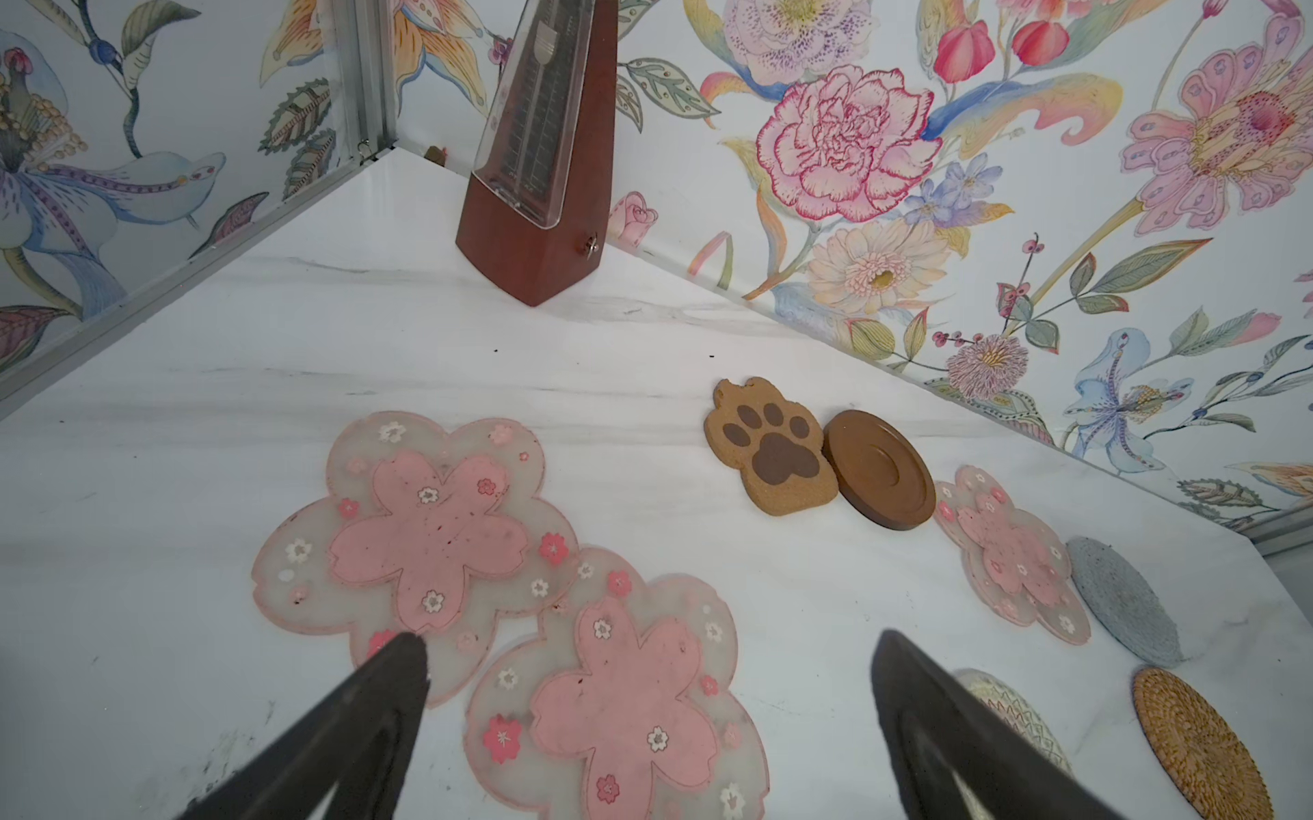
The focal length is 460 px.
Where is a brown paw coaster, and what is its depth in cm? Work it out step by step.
Location: (763, 434)
Endpoints: (721, 381), (820, 505)
Apparent size = √((820 − 721)² + (505 − 381)²) = 159 px
Real size ≈ 12.4 cm
Depth = focal length × real size ÷ apparent size = 460 × 12.4 ÷ 159 = 35.9 cm
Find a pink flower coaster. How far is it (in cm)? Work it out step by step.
Location: (431, 548)
Endpoints: (327, 475), (528, 614)
Apparent size = √((528 − 327)² + (614 − 475)²) = 244 px
Real size ≈ 13.2 cm
Depth = focal length × real size ÷ apparent size = 460 × 13.2 ÷ 244 = 24.9 cm
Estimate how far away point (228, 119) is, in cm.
34.9
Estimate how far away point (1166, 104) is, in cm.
37.1
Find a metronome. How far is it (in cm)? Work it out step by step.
Location: (531, 234)
Endpoints: (484, 133), (612, 161)
Apparent size = √((612 − 484)² + (161 − 133)²) = 131 px
Real size ≈ 9.5 cm
Depth = focal length × real size ÷ apparent size = 460 × 9.5 ÷ 131 = 33.4 cm
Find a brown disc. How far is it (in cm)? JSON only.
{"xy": [886, 485], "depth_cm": 39.9}
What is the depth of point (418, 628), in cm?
22.8
